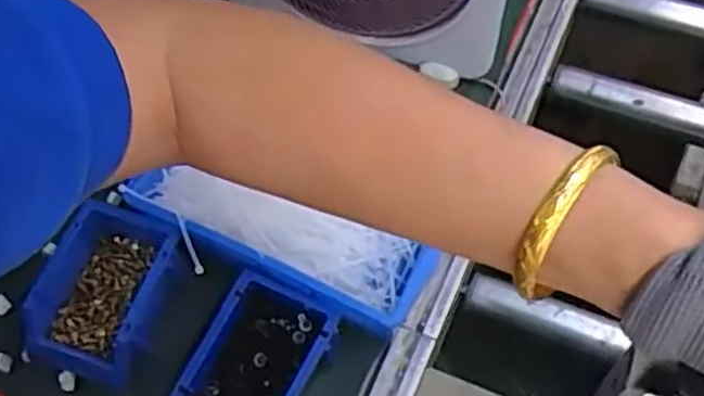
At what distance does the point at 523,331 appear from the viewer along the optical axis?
0.794 m

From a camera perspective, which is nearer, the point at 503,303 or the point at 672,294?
the point at 672,294

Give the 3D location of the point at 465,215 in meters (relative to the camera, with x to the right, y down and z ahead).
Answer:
(0.041, 0.006, 0.279)

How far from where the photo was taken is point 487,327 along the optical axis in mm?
806

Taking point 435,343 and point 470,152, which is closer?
point 470,152

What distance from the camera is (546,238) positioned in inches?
10.06

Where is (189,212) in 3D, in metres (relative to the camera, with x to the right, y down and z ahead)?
(-0.158, 0.014, 0.754)

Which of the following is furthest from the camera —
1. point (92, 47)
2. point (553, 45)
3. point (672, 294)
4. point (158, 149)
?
point (553, 45)

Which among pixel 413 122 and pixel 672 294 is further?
pixel 413 122

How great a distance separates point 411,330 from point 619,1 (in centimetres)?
53.1

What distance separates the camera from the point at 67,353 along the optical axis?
723mm

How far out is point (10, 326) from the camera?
30.32 inches

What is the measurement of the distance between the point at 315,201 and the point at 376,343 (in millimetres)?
428

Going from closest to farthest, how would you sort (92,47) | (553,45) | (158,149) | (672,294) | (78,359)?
(672,294)
(92,47)
(158,149)
(78,359)
(553,45)

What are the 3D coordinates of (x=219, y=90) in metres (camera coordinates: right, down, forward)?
(-0.051, -0.042, 0.301)

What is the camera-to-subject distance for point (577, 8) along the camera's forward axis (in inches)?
39.37

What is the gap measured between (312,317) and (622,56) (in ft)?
2.490

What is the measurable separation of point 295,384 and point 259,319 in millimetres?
74

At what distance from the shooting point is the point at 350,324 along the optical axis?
732 millimetres

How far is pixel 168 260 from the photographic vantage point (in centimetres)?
71.6

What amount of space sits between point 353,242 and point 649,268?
1.682ft

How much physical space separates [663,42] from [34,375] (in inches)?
38.82

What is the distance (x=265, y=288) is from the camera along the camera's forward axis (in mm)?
701
